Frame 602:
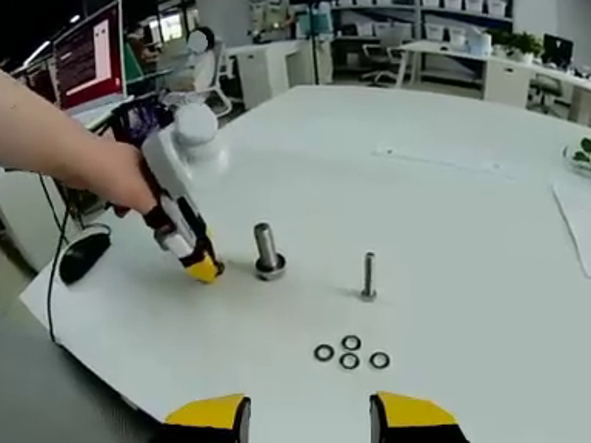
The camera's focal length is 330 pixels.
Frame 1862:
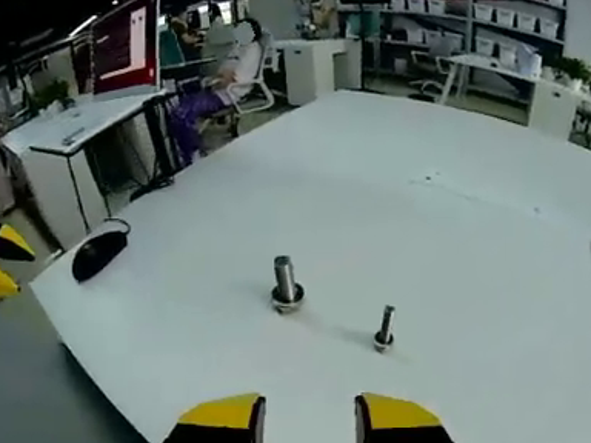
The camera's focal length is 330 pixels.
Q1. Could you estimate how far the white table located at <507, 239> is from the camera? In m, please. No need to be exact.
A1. ~0.42 metres

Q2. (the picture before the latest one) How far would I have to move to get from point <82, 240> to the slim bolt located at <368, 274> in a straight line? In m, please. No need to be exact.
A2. ~0.47 metres

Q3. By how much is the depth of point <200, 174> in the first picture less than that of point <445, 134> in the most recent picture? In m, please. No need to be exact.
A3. 0.48 metres

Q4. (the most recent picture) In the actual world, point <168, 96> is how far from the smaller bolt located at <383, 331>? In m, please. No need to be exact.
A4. ~0.63 metres

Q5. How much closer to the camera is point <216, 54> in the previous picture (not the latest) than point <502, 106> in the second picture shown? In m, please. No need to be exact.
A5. 1.35 metres

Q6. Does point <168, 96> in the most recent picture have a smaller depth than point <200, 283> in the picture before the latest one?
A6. Nope

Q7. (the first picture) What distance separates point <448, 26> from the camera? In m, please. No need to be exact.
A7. ~4.12 metres

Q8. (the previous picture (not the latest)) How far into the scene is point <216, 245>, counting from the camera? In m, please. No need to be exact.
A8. ~0.45 metres

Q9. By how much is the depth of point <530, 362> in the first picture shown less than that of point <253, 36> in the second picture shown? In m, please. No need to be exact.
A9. 2.04 metres

